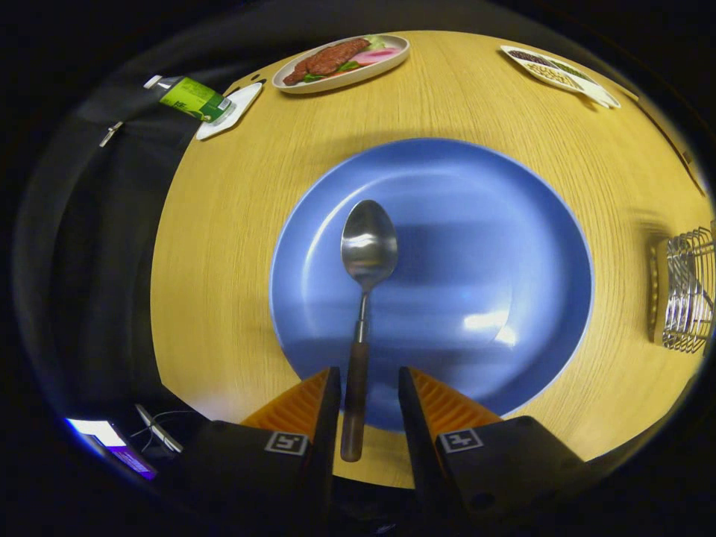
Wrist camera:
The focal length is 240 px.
Input: The surface at (x=249, y=120) — depth in m?
Output: 0.263 m.
Input: The surface at (x=540, y=346) — depth in m?
Output: 0.110 m.
Input: The surface at (x=191, y=311) — depth in m?
Output: 0.242 m.
Input: The surface at (x=401, y=425) — depth in m?
Output: 0.123 m.
Input: The surface at (x=543, y=194) — depth in m?
Output: 0.108 m.
Input: The surface at (x=276, y=327) — depth in m?
Output: 0.151 m.
Input: Find the distance between the surface at (x=453, y=300) and the camera. Use m.
Output: 0.139 m.
